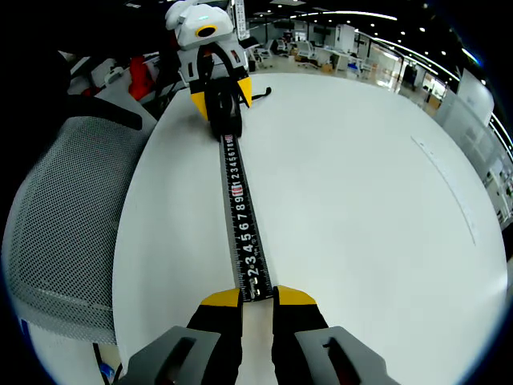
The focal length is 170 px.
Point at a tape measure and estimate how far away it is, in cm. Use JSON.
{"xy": [255, 286], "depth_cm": 11.6}
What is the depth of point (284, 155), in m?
0.210
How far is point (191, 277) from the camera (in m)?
0.133
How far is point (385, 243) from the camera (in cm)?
14.0
